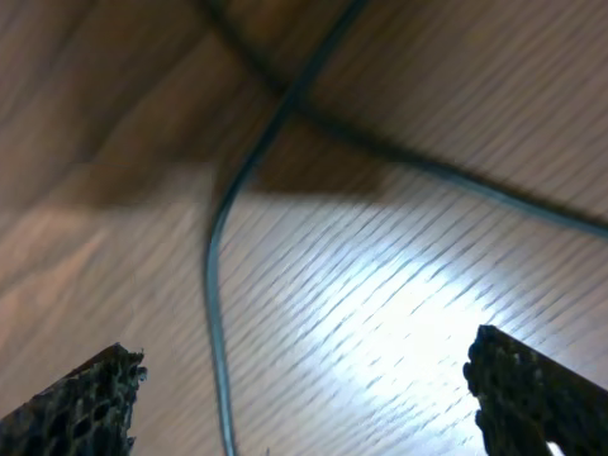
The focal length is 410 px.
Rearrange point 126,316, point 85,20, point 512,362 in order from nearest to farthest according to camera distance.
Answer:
point 512,362, point 85,20, point 126,316

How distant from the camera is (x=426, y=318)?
0.15 m

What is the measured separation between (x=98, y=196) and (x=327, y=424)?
0.398 ft

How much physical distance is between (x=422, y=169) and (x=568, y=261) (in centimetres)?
6.0

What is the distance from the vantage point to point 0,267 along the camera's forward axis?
5.74 inches

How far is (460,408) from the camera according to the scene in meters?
0.16

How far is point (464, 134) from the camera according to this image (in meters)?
0.13

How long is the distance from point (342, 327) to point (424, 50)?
0.314 ft

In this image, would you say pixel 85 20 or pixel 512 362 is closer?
pixel 512 362

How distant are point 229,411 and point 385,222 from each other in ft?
0.32

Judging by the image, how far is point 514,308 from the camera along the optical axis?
14.6 centimetres

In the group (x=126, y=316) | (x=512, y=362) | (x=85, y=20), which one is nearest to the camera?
(x=512, y=362)

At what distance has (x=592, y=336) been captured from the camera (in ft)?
0.49

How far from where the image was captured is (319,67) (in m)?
0.13

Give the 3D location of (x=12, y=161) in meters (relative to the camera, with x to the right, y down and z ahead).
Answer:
(-0.099, -0.023, 0.135)

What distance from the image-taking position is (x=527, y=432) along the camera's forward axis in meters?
0.08

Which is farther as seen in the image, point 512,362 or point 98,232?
point 98,232

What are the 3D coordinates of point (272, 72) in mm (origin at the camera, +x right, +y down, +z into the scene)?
(-10, -48, 126)

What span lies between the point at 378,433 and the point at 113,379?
0.11 m

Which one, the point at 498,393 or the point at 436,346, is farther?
the point at 436,346

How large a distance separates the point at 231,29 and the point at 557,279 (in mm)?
135

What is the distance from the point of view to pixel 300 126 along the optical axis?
130mm

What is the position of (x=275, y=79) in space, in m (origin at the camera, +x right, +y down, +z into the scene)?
(-0.009, -0.046, 0.127)
